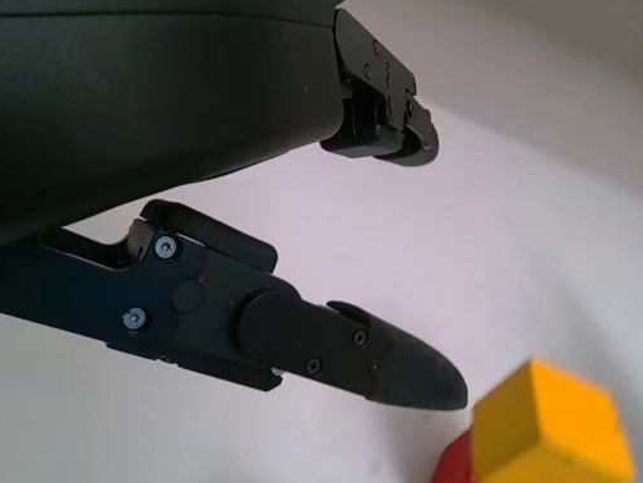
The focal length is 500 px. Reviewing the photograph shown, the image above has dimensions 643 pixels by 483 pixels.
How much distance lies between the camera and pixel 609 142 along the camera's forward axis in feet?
2.123

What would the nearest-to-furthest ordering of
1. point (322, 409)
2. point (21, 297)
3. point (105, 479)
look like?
point (21, 297), point (105, 479), point (322, 409)

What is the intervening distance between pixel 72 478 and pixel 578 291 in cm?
41.0

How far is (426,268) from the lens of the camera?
39.3cm

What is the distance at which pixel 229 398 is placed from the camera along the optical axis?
26.9 centimetres

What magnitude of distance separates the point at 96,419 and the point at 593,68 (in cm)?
63.8

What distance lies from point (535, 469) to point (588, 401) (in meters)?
0.041

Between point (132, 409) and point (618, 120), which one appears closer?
point (132, 409)

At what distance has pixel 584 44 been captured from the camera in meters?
0.585

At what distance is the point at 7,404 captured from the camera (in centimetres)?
22.3

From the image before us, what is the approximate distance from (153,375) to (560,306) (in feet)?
1.086

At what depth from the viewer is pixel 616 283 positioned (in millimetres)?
473

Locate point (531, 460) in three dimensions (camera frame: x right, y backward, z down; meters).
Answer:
(0.089, -0.214, 0.092)

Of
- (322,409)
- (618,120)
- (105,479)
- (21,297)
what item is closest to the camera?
(21,297)

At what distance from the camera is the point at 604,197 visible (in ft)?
1.861

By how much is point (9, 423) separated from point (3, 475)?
0.023 metres

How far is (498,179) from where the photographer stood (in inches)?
20.28

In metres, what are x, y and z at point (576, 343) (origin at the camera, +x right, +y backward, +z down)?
(0.202, -0.405, 0.081)

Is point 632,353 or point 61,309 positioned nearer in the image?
point 61,309

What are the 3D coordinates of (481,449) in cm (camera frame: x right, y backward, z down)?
(7.7, -24.2, 9.9)

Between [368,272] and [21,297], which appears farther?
[368,272]

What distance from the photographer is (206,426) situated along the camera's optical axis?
255mm

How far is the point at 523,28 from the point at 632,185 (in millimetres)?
228
